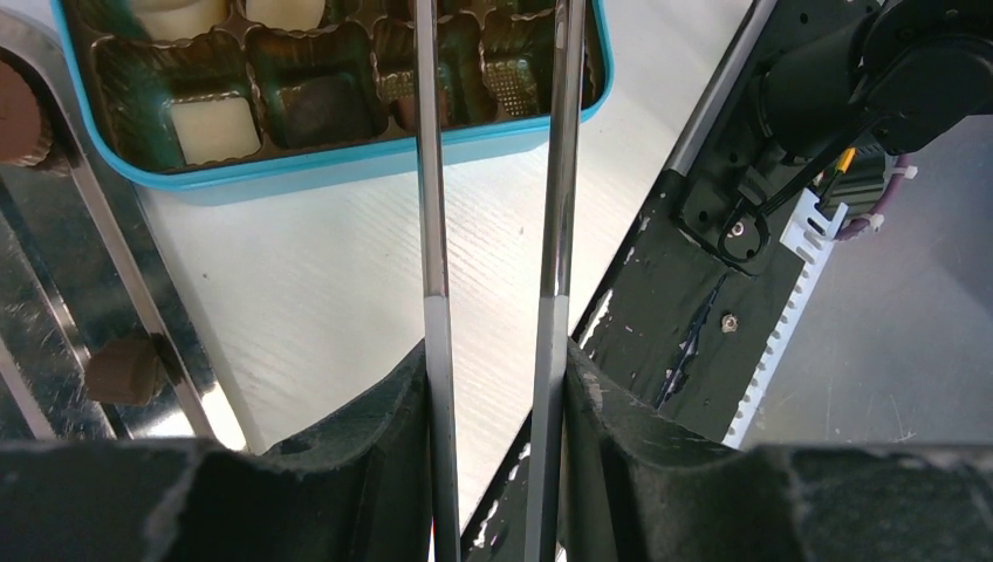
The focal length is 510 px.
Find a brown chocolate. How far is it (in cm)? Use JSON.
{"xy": [26, 128], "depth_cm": 17.5}
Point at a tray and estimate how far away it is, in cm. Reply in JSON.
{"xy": [246, 61], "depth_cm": 18.8}
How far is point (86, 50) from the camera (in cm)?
15.3
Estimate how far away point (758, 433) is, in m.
0.308
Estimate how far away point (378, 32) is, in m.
0.204
